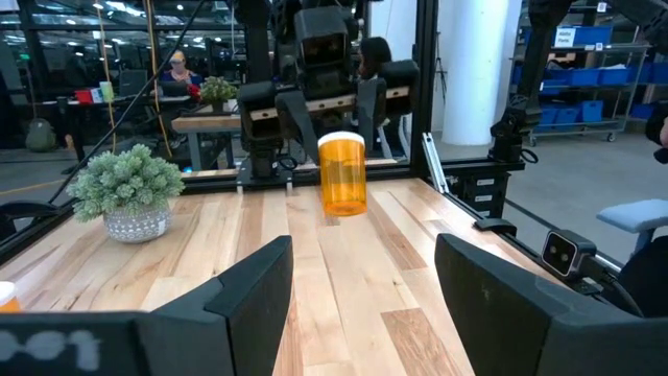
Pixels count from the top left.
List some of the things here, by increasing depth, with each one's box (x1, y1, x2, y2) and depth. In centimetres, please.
- wooden desk: [0, 180, 546, 376]; 39.2 cm
- potted green plant: [67, 145, 185, 242]; 47.9 cm
- wooden desk: [171, 105, 241, 171]; 192.3 cm
- potted green plant: [200, 77, 237, 112]; 225.2 cm
- blue storage bin: [574, 26, 613, 46]; 402.7 cm
- metal shelving rack: [528, 4, 650, 146]; 413.6 cm
- green backpack: [25, 118, 56, 152]; 419.5 cm
- blue storage bin: [546, 69, 572, 85]; 421.7 cm
- blue storage bin: [569, 69, 600, 87]; 423.6 cm
- blue storage bin: [627, 63, 652, 84]; 424.2 cm
- blue storage bin: [599, 69, 629, 86]; 425.7 cm
- blue storage bin: [554, 108, 580, 124]; 439.9 cm
- blue storage bin: [579, 100, 603, 122]; 441.1 cm

